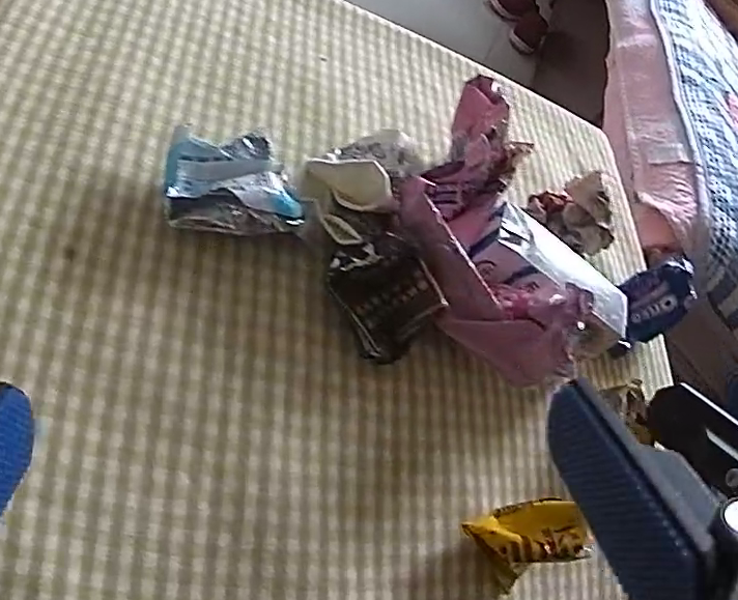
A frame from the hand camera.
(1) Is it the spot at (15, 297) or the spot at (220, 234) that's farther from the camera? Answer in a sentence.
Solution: When the spot at (15, 297) and the spot at (220, 234) are compared by camera distance, the farther is the spot at (220, 234).
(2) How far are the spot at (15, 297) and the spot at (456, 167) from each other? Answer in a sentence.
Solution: Taking depth into account, the spot at (15, 297) and the spot at (456, 167) are 24.8 centimeters apart.
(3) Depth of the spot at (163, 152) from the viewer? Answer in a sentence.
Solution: The depth at the spot at (163, 152) is 31.5 centimeters.
